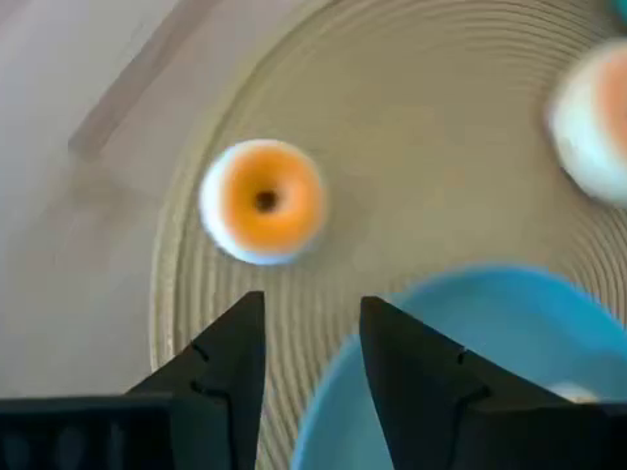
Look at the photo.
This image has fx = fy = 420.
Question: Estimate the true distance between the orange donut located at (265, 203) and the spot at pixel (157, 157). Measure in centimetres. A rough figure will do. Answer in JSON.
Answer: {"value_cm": 5}

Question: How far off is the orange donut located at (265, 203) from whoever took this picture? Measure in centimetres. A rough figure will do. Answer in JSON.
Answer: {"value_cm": 16}

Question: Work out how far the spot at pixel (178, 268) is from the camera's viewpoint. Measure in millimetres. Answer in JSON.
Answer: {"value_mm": 162}

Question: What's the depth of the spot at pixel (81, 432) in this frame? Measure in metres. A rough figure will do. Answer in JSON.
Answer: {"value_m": 0.03}

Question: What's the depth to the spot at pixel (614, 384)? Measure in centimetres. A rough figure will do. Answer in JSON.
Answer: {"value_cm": 21}

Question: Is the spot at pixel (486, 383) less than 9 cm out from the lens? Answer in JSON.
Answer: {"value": true}

